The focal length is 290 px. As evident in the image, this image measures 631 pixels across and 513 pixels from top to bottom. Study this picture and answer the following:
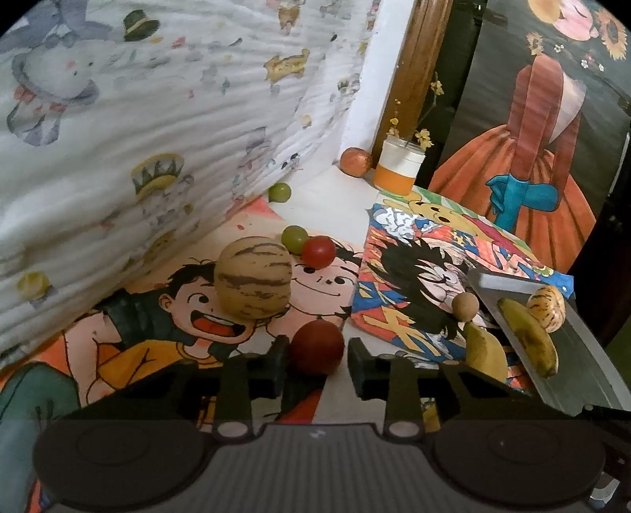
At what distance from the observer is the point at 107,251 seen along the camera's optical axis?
0.355ft

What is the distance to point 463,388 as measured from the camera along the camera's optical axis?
0.074 meters

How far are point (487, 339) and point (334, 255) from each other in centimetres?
14.4

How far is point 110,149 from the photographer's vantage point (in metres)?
0.087

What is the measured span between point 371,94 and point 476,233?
35.9 cm

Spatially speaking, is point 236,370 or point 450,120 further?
point 450,120

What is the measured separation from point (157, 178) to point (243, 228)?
139mm

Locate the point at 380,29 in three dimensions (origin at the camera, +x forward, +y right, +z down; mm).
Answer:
(451, 133, -520)

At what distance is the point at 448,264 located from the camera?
343 millimetres

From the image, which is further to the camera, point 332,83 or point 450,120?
point 450,120

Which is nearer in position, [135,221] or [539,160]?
[135,221]

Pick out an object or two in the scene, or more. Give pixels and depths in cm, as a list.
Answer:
- dark red round fruit (317,346): 14.9 cm
- red-brown fruit (355,161): 53.8 cm
- striped melon (253,278): 16.0 cm
- red tomato (318,252): 24.4 cm
- orange-white jar (398,168): 49.5 cm
- green fruit (294,238): 25.6 cm

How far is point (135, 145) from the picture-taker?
0.326 ft

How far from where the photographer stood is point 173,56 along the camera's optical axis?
9.0 cm

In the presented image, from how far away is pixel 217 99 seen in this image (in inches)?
5.36

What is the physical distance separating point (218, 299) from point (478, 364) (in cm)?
17.6

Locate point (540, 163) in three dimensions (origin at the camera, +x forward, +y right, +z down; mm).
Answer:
(629, 650, -320)

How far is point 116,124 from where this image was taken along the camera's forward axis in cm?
8.4
